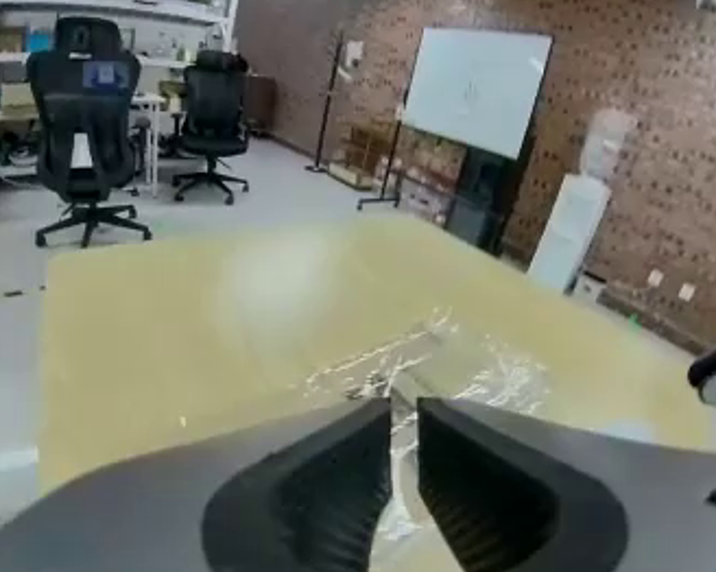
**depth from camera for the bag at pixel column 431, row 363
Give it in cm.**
Approximately 30.8 cm.

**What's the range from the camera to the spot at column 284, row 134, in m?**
About 4.825 m from the camera.

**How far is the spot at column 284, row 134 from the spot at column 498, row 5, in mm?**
Approximately 3643 mm.

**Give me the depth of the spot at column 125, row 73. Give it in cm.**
112.9 cm from the camera.

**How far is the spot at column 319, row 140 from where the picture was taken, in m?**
Its depth is about 3.781 m.

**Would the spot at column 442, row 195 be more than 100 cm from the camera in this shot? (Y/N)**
Y.

